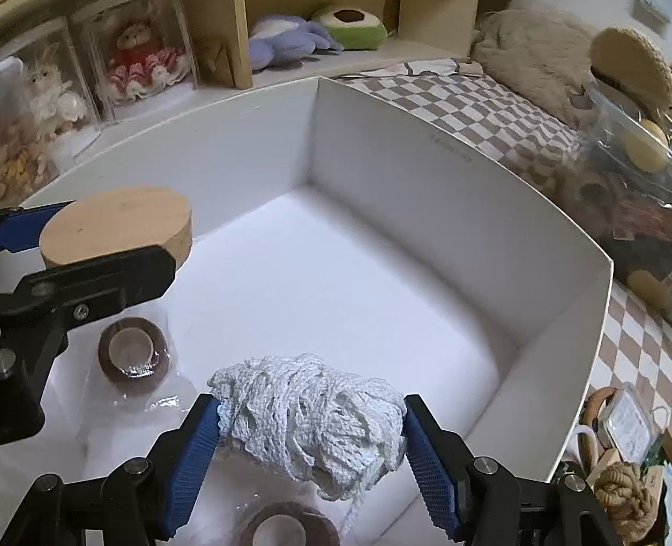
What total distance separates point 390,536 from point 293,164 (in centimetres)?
30.0

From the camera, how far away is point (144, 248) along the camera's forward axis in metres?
0.094

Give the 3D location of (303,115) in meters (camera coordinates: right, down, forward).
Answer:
(-0.026, -0.137, 0.262)

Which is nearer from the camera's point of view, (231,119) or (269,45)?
(231,119)

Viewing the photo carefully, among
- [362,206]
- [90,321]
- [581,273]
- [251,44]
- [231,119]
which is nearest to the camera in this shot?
[90,321]

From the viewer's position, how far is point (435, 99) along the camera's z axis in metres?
0.534

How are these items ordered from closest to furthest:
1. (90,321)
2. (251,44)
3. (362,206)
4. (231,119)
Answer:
(90,321), (231,119), (362,206), (251,44)

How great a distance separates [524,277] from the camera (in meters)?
0.210

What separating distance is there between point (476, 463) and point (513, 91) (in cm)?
91.4

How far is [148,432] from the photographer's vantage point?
0.166m

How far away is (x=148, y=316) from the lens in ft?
0.708

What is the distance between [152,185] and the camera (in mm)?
196

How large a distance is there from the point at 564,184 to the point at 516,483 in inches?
18.07

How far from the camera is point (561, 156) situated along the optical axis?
1.611 ft

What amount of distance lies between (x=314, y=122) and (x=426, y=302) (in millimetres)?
183

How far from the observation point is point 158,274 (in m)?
0.098

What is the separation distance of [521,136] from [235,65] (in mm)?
494

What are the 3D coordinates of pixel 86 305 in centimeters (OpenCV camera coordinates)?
(-6.6, 0.7, 7.0)

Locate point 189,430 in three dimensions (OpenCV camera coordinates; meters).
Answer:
(-0.042, 0.045, 0.081)

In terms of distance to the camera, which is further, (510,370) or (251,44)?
(251,44)

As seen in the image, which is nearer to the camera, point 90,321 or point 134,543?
point 134,543

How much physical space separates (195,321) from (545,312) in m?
0.256

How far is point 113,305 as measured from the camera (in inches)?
3.08
